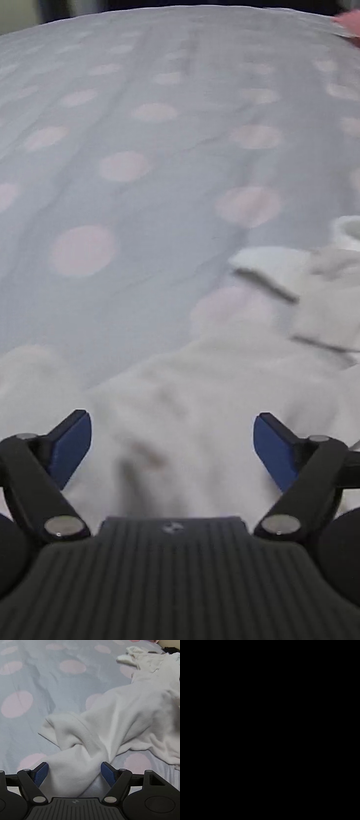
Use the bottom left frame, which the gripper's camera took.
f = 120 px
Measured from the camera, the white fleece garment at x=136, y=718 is 19 cm away.
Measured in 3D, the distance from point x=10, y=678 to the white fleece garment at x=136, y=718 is 31 cm.
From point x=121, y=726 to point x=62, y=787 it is 13 cm.
